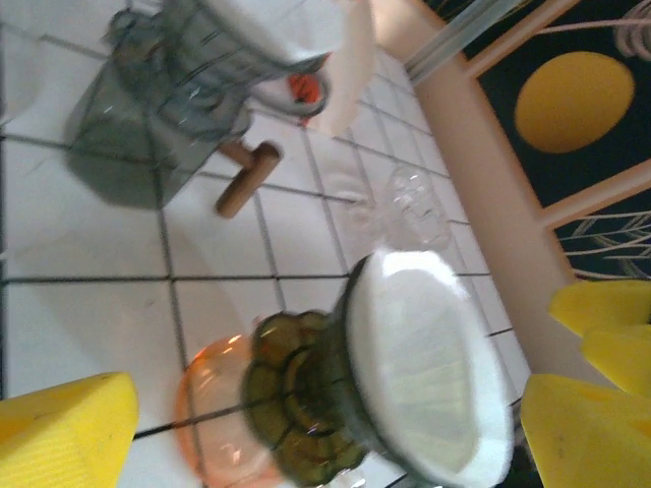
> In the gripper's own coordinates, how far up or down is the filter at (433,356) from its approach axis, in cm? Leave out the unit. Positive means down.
6.4
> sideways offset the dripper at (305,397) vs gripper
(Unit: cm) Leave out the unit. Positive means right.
-1.1
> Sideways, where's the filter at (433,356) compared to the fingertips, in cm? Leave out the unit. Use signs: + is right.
5.2
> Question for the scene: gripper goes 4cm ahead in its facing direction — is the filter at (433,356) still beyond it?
yes
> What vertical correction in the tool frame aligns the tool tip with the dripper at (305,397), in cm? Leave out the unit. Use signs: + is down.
9.3
